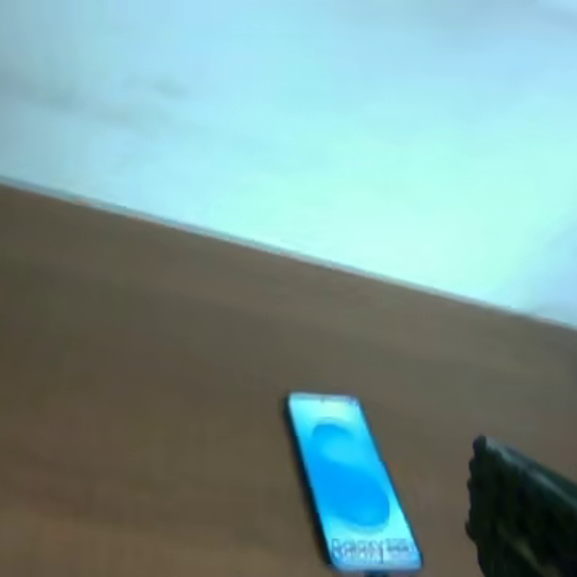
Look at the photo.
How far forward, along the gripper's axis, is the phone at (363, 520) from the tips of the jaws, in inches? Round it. Around 8 in.
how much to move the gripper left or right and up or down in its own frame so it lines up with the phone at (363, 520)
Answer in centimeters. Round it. 10 cm to the right, 25 cm down.
